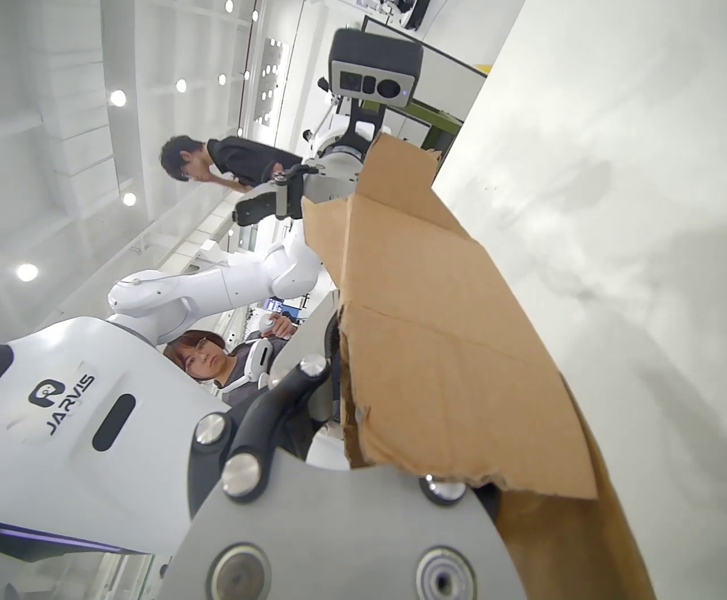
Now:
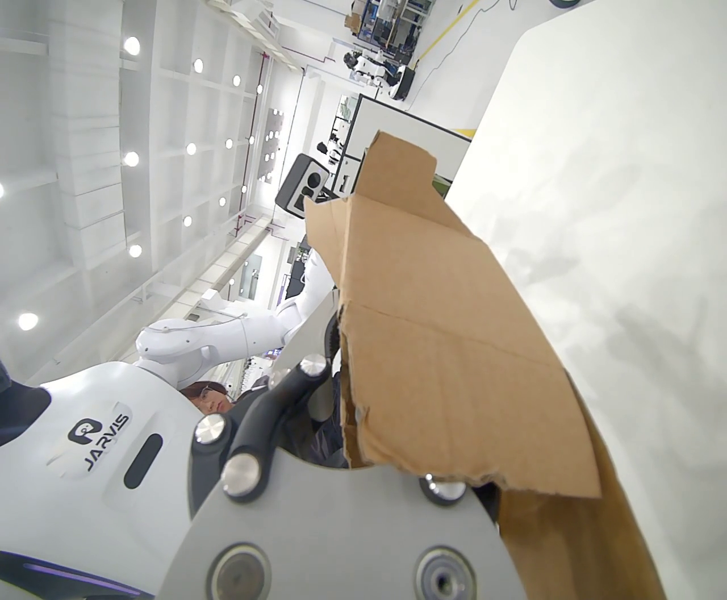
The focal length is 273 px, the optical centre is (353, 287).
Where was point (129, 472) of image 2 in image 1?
[98, 434]
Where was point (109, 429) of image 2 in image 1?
[72, 391]
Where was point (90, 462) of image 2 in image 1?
[52, 426]
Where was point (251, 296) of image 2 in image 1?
[251, 248]
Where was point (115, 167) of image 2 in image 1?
[101, 108]
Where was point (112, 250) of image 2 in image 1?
[105, 198]
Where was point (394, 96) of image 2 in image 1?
[406, 25]
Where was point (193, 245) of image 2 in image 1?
[190, 193]
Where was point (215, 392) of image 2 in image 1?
[212, 345]
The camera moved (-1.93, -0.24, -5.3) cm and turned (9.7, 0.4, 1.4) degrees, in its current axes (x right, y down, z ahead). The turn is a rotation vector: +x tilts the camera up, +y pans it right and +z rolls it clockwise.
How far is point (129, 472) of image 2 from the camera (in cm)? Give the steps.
Match in image 1: (98, 434)
Lens distortion: too large to triangulate
Depth by eye ≈ 31.1 cm
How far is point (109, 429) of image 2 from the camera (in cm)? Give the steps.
Match in image 1: (72, 391)
Lens distortion: too large to triangulate
Depth by eye ≈ 31.6 cm
